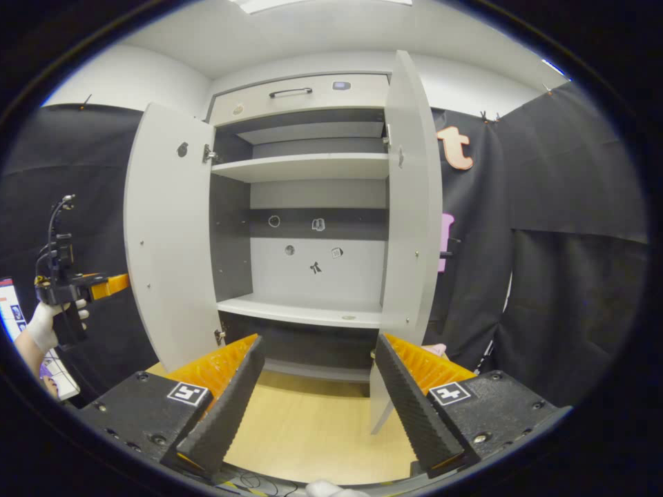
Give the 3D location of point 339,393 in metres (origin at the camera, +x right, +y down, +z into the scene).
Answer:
(0.040, 0.593, 0.642)

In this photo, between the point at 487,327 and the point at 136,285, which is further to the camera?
the point at 487,327

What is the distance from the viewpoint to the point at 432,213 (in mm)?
216

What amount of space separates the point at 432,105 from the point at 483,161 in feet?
1.529

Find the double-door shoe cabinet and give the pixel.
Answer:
[309, 207]

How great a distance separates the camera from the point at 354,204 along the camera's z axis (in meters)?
0.820

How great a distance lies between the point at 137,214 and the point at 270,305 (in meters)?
0.524

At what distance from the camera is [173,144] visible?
0.351 m

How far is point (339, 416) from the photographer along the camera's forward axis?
0.508 meters

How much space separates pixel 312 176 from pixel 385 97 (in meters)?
0.381

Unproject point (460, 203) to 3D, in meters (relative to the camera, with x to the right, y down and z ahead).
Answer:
(0.656, -0.260, 0.959)

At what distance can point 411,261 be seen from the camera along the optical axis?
0.286 m

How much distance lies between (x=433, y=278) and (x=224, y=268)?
0.640 metres

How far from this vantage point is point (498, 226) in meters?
0.931

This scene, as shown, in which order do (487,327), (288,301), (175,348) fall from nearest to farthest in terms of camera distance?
(175,348), (288,301), (487,327)

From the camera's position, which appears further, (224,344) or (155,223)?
(224,344)

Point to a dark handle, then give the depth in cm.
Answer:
[289, 91], 44.8 cm

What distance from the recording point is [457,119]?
900mm

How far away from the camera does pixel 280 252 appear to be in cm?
87.3
